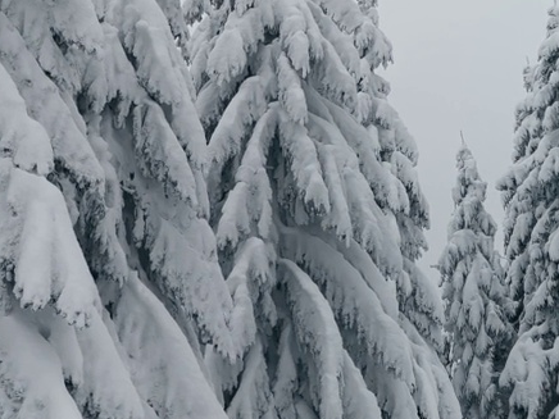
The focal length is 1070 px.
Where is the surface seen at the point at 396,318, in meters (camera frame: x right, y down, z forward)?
(1.60, 1.50, 15.10)

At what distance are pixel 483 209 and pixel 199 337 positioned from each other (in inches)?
886

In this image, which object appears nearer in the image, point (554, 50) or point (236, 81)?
point (236, 81)

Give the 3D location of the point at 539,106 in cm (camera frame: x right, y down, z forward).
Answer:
(670, -269, 2853)

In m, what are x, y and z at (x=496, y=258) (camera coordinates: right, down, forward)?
(6.84, 1.53, 34.92)

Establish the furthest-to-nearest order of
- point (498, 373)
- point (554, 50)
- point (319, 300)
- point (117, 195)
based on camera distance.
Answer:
point (498, 373)
point (554, 50)
point (319, 300)
point (117, 195)

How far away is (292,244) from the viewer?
14.5m

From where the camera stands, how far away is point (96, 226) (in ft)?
31.8

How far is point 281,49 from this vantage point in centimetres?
1465

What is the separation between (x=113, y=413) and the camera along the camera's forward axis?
27.6ft

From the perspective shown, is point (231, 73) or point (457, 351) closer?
point (231, 73)

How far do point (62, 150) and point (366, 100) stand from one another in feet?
25.3

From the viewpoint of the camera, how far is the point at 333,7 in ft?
51.2

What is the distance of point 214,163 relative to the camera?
1437 cm

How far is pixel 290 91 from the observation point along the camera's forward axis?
46.8 ft

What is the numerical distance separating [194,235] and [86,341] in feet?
8.90

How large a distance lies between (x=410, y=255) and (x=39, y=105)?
12986 millimetres

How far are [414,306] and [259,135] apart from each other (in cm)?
442

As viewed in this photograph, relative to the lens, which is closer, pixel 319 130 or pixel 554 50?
pixel 319 130

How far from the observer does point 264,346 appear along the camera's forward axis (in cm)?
1431

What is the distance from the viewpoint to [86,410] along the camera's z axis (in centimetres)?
846

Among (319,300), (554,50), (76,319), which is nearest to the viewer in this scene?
(76,319)

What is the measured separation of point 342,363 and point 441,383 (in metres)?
4.12
